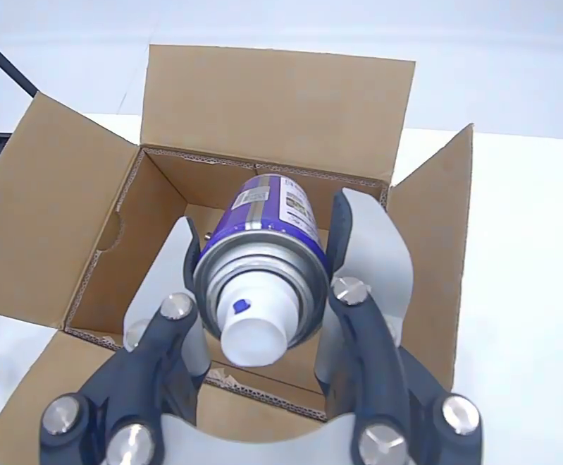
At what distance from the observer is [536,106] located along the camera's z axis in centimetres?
123.9

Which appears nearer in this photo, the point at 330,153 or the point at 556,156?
the point at 330,153

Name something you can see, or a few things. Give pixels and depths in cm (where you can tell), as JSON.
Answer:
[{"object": "can", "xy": [274, 210]}, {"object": "white table", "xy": [537, 269], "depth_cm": 44.9}, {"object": "box", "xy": [277, 104], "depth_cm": 35.7}]

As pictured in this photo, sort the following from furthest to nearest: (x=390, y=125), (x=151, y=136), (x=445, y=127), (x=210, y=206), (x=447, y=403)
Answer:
(x=445, y=127)
(x=210, y=206)
(x=151, y=136)
(x=390, y=125)
(x=447, y=403)

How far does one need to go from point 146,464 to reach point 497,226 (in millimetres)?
530

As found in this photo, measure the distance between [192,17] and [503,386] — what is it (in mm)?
1962

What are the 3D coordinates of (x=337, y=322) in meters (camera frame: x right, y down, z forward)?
(0.014, 0.023, 0.088)

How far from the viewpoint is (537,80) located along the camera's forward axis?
1280mm

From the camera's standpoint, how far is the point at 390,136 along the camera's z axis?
0.335m

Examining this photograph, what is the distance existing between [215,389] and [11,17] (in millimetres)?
2732

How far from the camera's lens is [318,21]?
60.80 inches

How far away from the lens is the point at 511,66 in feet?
4.317

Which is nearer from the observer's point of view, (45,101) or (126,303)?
(45,101)

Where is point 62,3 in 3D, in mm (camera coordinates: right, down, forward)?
(-1358, -1391, 1870)

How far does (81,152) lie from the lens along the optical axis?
36.7cm

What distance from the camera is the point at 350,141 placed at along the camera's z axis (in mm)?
344

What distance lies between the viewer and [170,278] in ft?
0.337

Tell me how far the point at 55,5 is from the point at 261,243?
265.3cm
